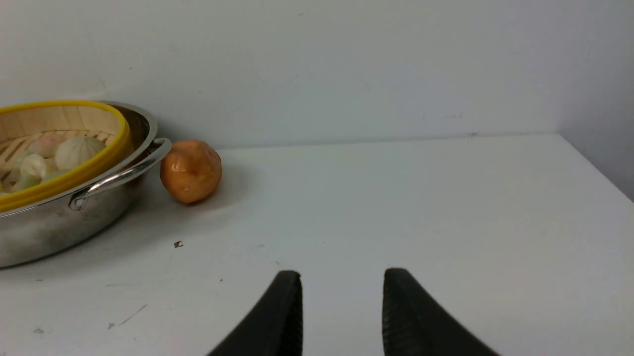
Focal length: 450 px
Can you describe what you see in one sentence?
A metal pot with a yellow-rimmed container of pale, rounded items sits on the left of a white table next to a round orange-brown object, with two dark gripper fingers at the bottom of the view.
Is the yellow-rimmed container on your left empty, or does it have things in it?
It has things in it
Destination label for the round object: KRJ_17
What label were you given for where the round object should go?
The round object should go to KRJ_17.
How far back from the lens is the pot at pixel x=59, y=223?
~0.37 m
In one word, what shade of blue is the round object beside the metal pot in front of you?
Orange
